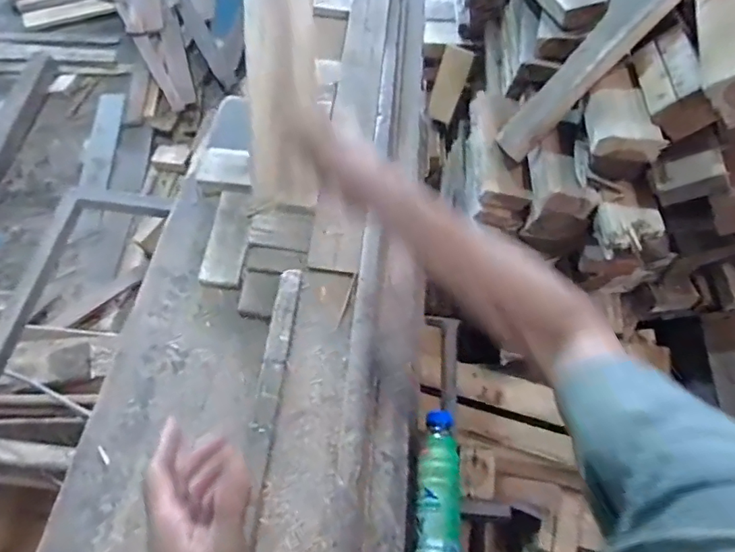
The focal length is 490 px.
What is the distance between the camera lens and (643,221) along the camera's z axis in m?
0.763

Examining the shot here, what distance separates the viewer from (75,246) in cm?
159.2

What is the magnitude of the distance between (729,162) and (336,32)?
86.9 cm

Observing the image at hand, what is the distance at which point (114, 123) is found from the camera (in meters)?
2.024

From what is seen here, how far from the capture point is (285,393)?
0.751 meters

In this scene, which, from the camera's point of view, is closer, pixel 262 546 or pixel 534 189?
pixel 262 546

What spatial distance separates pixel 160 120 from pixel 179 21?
1.900ft

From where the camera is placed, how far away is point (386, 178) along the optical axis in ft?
1.634

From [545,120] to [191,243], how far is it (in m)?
0.653

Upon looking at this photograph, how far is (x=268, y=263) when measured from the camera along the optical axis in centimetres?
87.5

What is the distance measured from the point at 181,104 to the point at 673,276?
1835 mm

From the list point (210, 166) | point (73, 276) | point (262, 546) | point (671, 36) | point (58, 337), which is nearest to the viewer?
point (262, 546)

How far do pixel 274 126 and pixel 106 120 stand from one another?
6.147 ft

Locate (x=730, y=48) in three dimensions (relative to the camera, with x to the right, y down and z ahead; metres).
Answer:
(0.480, -0.300, 0.654)

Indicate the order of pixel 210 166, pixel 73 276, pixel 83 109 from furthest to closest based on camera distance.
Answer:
pixel 83 109 → pixel 73 276 → pixel 210 166

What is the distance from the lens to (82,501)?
689 mm

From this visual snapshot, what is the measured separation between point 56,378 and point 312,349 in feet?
3.054

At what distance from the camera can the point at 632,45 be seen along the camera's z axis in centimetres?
77.8

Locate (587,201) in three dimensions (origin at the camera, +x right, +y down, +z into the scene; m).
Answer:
(0.356, -0.121, 0.801)

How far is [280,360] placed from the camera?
0.759 metres

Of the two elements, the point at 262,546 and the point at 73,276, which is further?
the point at 73,276

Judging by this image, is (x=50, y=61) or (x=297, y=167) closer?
(x=297, y=167)

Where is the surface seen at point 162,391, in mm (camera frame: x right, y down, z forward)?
(-322, 181, 778)
